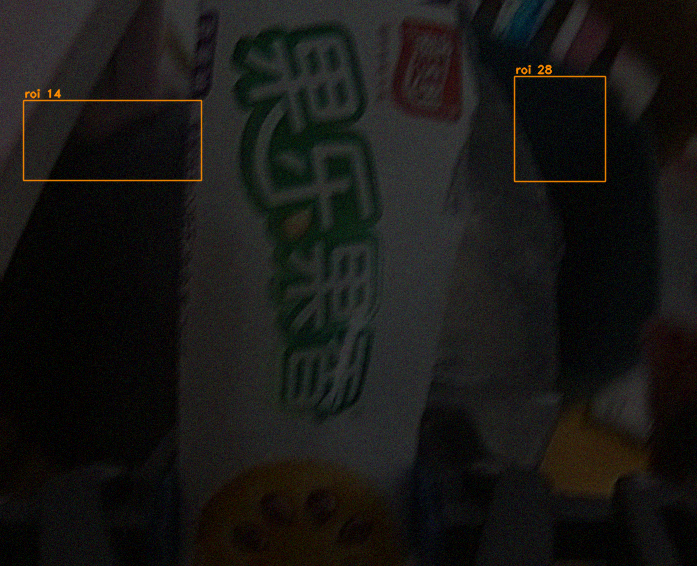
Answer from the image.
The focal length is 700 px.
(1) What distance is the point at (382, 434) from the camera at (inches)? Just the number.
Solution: 4.1
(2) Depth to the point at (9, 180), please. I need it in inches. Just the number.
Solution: 10.9
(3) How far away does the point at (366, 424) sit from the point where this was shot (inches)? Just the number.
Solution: 4.1
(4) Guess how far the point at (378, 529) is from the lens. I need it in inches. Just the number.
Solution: 4.2
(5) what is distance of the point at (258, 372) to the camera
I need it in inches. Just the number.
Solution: 4.0
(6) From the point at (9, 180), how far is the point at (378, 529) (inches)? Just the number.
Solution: 9.5
